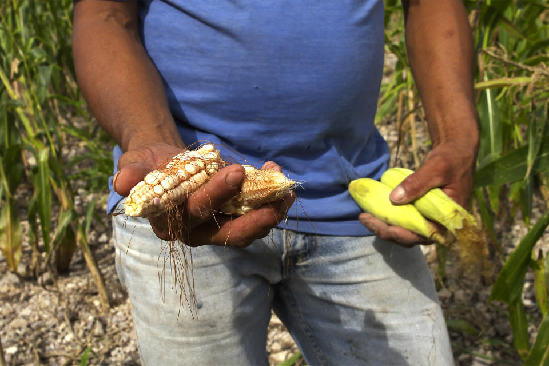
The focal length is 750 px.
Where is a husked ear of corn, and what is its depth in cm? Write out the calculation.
Position in the image: (450, 221)
Endpoints: (396, 167), (490, 269)
Size in pixels = sqrt((490 - 396)^2 + (269 - 167)^2) = 139 px
Real size: about 16.0 cm
Distance from the camera = focal length * real size / size in pixels = 750 * 16.0 / 139 = 86.3 cm
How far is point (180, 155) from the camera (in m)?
0.715
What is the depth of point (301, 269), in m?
0.843
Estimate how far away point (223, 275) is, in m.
0.786
